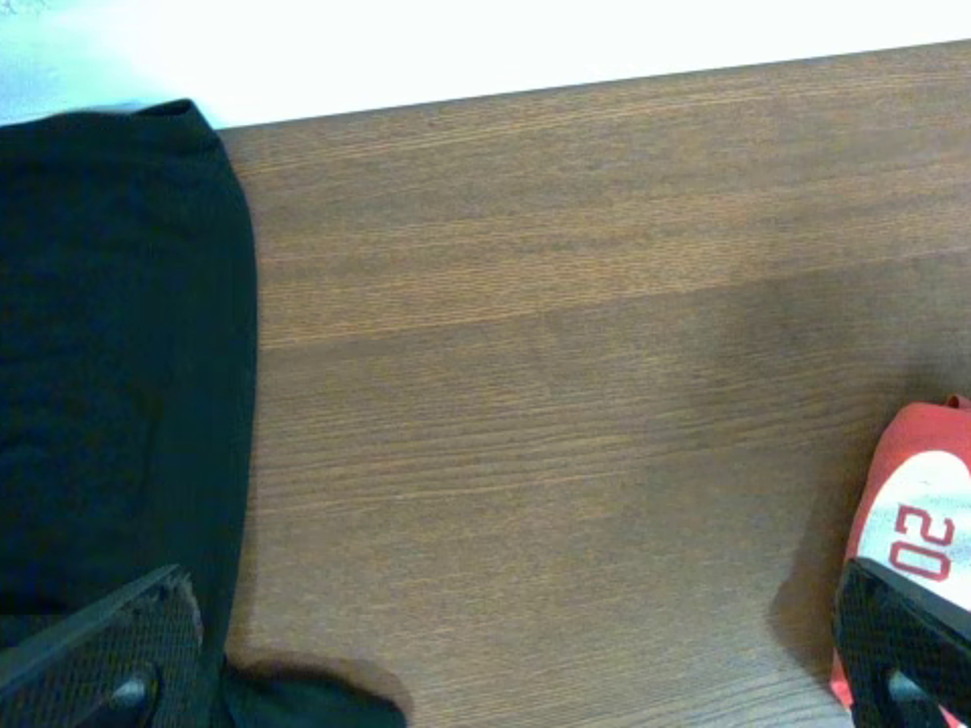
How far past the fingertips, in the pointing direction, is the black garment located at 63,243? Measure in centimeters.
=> I'd say 31.7 cm.
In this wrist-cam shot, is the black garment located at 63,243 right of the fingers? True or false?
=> false
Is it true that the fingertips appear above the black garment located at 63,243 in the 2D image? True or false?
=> False.
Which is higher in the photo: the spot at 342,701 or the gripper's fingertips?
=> The gripper's fingertips are higher in the photo.
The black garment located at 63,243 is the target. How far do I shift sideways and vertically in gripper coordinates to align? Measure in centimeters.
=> Shift 27.9 cm to the left and 3.6 cm down.
